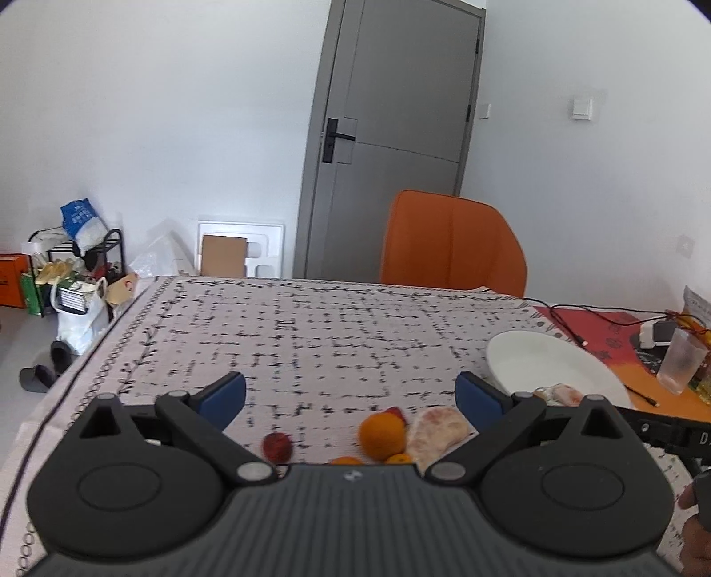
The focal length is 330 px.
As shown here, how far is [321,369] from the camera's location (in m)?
0.337

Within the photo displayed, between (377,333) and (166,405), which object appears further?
(377,333)

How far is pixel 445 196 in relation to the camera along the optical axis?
901mm

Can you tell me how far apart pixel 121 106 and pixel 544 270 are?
2.183 meters

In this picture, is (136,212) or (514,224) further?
(136,212)

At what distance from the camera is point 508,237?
0.889 m

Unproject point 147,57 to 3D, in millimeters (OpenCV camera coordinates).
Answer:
(-1074, -1255, 1129)

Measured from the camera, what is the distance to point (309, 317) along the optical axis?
1.449 feet

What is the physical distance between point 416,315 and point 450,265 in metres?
0.459

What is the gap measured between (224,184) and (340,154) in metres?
0.613

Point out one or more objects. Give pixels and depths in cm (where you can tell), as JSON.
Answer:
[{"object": "white plate", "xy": [525, 357], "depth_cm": 38.7}, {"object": "red fruit", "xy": [277, 446], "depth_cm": 22.3}, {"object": "orange chair", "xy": [451, 244], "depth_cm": 88.6}, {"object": "pale peeled citrus segment", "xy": [438, 431], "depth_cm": 26.2}, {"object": "ribbed glass", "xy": [682, 366]}]

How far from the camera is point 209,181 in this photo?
1.518 meters

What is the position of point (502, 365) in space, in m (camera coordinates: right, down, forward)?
(0.179, 0.083, 0.360)

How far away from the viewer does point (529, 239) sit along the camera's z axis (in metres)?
1.225

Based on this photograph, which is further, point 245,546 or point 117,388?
point 117,388

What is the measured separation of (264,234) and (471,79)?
1.471 m

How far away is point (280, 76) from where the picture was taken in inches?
53.44

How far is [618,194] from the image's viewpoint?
2.508 ft
